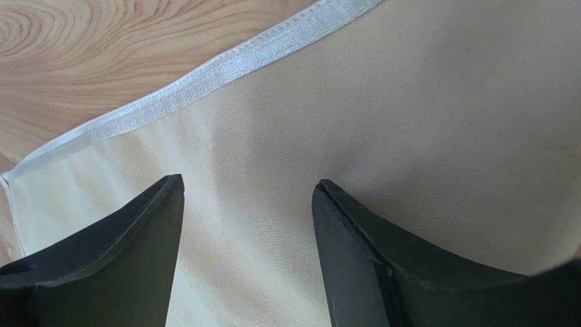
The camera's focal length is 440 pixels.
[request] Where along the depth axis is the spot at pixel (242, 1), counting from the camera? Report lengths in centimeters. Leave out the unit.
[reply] 16.2
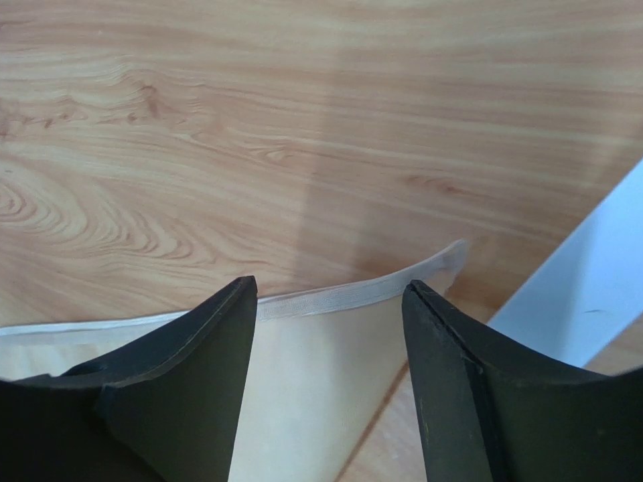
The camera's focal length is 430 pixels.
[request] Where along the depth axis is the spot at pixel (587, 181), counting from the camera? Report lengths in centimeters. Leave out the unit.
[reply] 14.7
